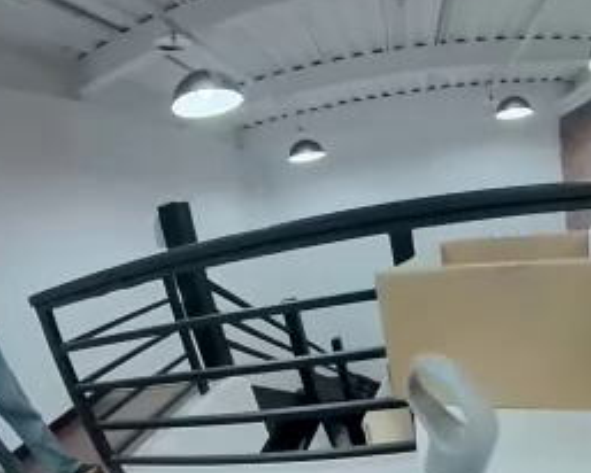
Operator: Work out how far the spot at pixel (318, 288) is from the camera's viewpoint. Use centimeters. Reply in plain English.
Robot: The camera is separated from the spot at pixel (318, 288) by 631 cm.
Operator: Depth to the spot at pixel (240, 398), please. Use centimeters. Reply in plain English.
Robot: From where the picture was taken, the spot at pixel (240, 398) is about 235 cm away.
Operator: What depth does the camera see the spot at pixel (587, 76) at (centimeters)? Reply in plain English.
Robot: The camera sees the spot at pixel (587, 76) at a depth of 419 cm.
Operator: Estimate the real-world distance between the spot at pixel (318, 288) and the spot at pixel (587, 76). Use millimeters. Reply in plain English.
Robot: Going straight from the spot at pixel (318, 288) to the spot at pixel (587, 76) covers 5754 mm.
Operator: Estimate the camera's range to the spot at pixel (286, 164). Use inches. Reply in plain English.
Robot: The camera is separated from the spot at pixel (286, 164) by 258 in.
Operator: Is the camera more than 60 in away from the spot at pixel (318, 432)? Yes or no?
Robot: yes
